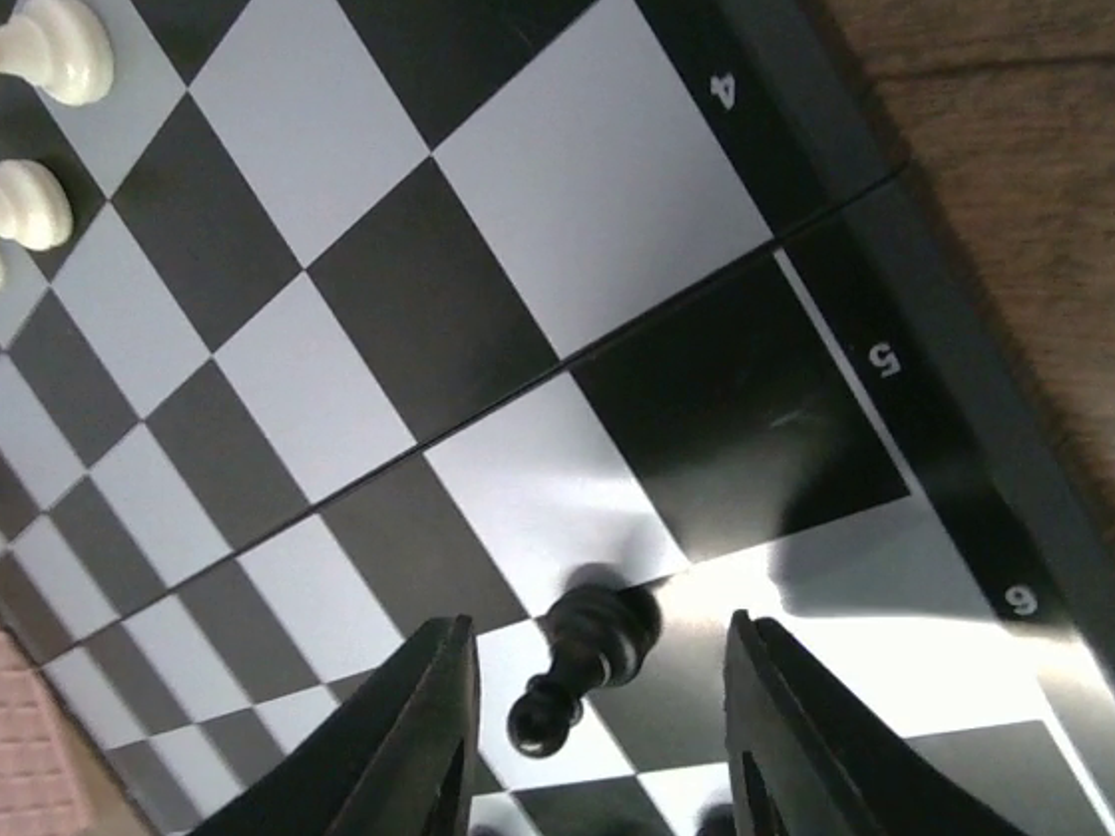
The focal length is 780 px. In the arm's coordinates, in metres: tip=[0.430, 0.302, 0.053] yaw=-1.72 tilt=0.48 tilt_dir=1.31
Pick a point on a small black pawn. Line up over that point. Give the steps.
Small black pawn: at (602, 631)
Where the gripper would land: (657, 585)
Gap right in the picture ~ -0.005 m
Gap up in the picture ~ -0.006 m
Picture right, in the arm's axes = (cos(yaw), sin(yaw)) = (cos(-1.72), sin(-1.72)) = (-0.149, -0.989)
Picture up, in the arm's axes = (-sin(yaw), cos(yaw)) = (0.989, -0.149)
Move = gap right * picture right + gap up * picture up = -0.005 * (-0.149, -0.989) + (-0.006) * (0.989, -0.149) = (-0.005, 0.006) m
Target = tip + move = (0.430, 0.302) + (-0.005, 0.006) = (0.425, 0.308) m
Length of the move = sqrt((-0.005)**2 + 0.006**2) = 0.008 m
Lined up already (within 0.02 m)? 0.008 < 0.02, so yes
